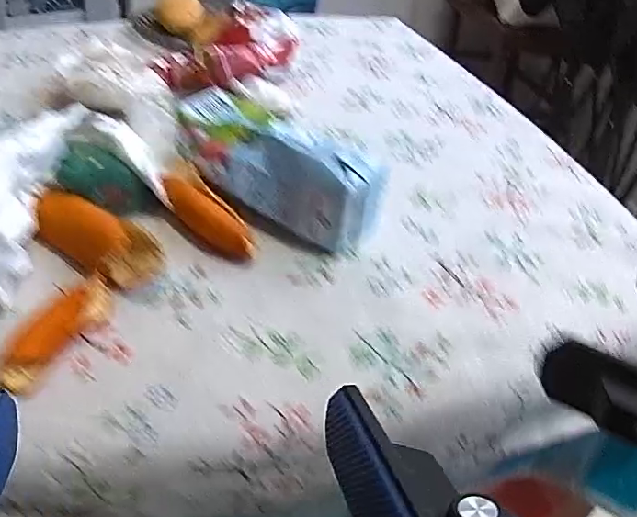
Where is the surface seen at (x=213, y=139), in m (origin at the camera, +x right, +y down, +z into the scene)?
(-0.058, -0.068, 0.314)

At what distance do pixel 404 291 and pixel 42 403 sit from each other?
18.1 cm

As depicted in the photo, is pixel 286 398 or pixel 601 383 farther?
pixel 286 398

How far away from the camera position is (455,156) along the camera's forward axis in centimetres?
41.2

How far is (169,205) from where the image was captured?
0.298m

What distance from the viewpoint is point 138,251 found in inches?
10.03

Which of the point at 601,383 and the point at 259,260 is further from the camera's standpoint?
the point at 259,260

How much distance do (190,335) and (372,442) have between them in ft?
0.519

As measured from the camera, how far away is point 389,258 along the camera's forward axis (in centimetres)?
30.9

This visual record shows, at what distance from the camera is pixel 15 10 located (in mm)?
1120

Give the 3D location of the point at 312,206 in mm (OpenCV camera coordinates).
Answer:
(-3, -27, 291)

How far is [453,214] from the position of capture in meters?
0.352

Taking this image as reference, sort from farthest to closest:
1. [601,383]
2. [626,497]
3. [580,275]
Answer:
[626,497], [580,275], [601,383]

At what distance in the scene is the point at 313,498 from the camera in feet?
0.760

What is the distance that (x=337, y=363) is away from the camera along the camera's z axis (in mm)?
245

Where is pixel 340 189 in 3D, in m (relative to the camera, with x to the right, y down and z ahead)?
(0.011, -0.034, 0.280)

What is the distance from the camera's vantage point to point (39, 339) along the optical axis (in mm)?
208

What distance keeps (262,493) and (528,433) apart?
147 millimetres

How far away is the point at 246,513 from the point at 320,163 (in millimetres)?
171

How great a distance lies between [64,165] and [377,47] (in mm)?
394

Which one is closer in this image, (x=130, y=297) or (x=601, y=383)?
(x=601, y=383)

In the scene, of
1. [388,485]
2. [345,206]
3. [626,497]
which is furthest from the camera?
[626,497]

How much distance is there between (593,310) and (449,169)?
14.9 cm
